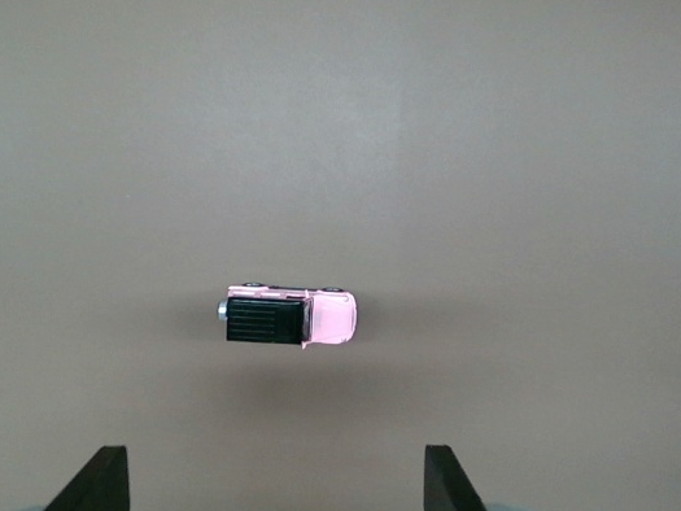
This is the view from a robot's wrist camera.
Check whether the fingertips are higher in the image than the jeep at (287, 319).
No.
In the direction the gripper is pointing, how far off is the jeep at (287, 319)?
12.0 in.
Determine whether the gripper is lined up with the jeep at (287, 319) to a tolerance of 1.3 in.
Yes.
